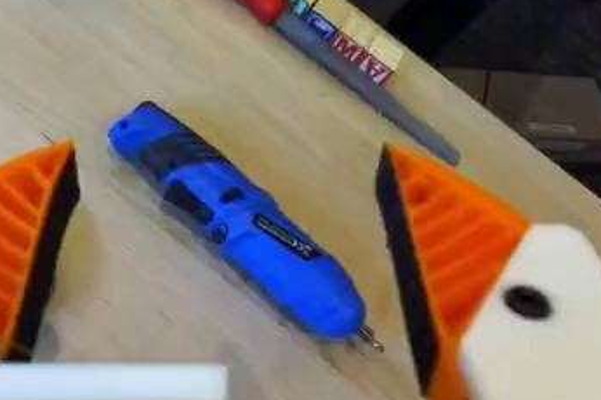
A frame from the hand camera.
| estimated width of the blue screwdriver near (223, 206) (inches) | 1.9 |
| depth to the blue screwdriver near (223, 206) (inches) | 16.0 |
| the blue screwdriver near (223, 206) major axis length (inches) | 9.3 |
